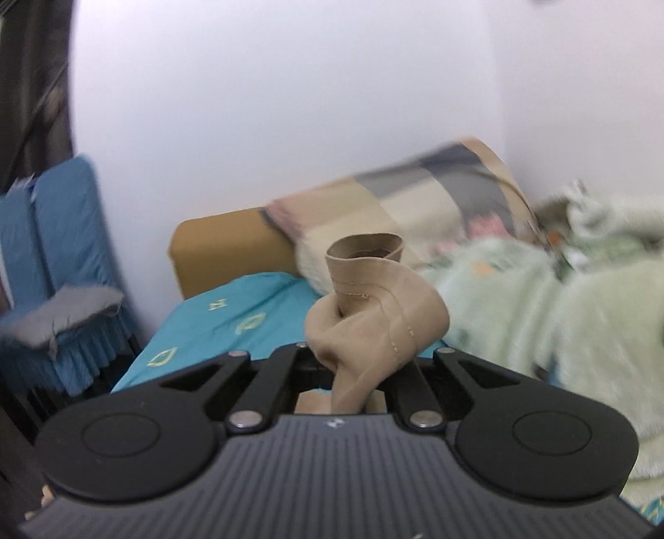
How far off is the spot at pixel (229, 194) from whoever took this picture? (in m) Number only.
0.868
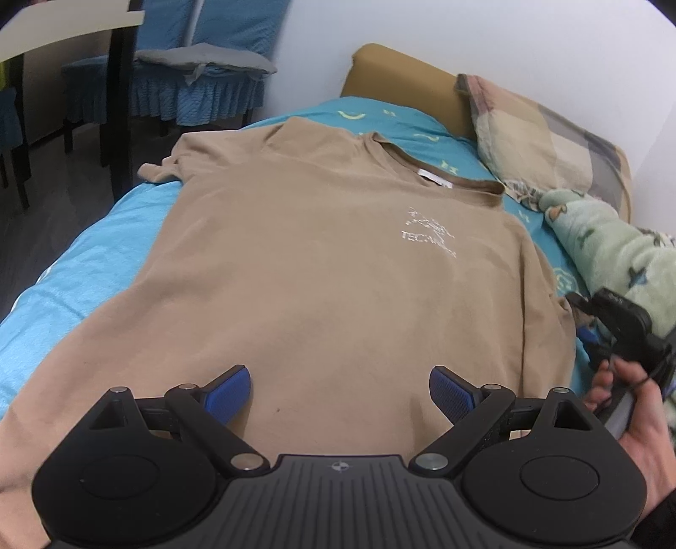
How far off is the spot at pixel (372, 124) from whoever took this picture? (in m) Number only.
0.533
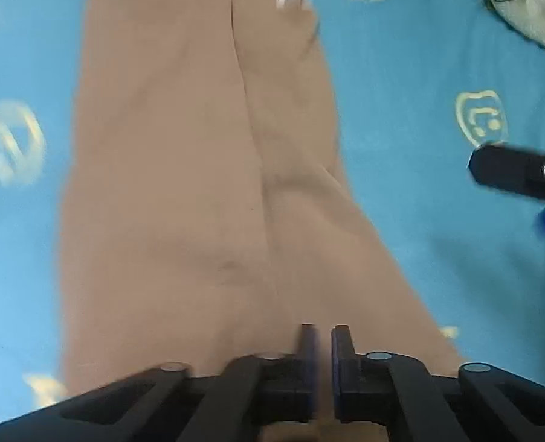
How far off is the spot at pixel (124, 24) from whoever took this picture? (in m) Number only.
0.351
